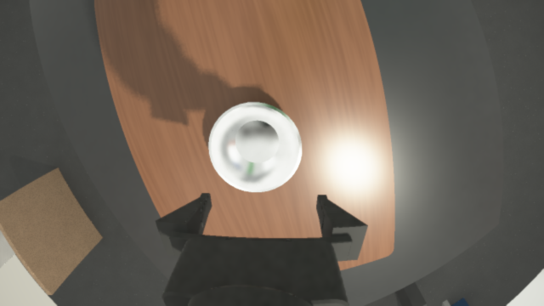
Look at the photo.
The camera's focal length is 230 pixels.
The photo places the bowl at (x=255, y=147) at a depth of 281 mm.
From the camera's viewpoint, the closer of the spot at pixel (x=287, y=173) and the spot at pixel (x=450, y=274) is the spot at pixel (x=287, y=173).
The spot at pixel (x=399, y=28) lies at roughly 231 mm from the camera.
The distance from the camera to the spot at pixel (x=17, y=173) is 1106 mm.
The camera sees the spot at pixel (x=401, y=242) at a depth of 332 mm.
Judging by eye, the spot at pixel (x=449, y=101) is 256 mm from the camera.
